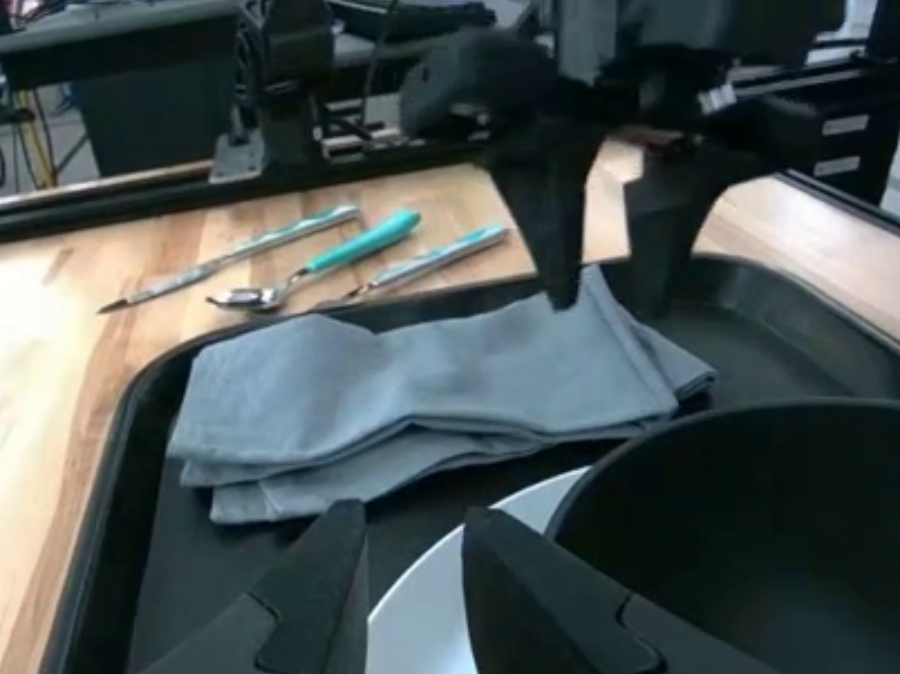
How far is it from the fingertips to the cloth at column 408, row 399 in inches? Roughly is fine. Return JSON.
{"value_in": 9}

